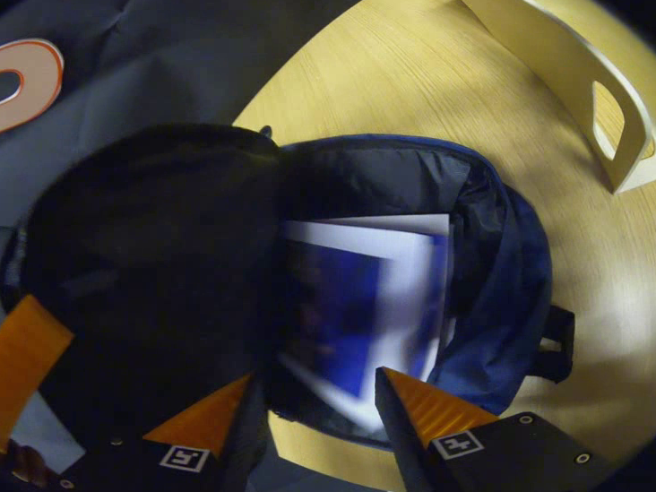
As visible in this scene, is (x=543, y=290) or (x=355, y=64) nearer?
(x=543, y=290)

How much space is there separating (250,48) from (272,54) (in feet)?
0.166

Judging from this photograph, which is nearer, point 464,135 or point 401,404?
point 401,404

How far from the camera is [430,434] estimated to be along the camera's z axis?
7.5 cm

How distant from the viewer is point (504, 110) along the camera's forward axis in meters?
0.201

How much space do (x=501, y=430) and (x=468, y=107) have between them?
0.286 meters

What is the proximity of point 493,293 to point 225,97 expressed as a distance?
1.818 feet

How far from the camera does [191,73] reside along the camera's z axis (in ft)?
1.153

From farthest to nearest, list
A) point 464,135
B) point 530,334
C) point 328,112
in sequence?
point 328,112 > point 464,135 > point 530,334

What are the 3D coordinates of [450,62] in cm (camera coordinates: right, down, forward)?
(13.7, -22.4, 23.0)

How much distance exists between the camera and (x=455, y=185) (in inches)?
8.63

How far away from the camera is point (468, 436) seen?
0.063 m

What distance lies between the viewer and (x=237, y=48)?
351 mm

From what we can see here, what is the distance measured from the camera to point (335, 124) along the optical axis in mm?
359

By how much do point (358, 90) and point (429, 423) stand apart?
0.391 metres

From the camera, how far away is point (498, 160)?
0.214 metres

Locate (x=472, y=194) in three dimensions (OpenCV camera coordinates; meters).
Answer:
(0.118, -0.048, 0.210)
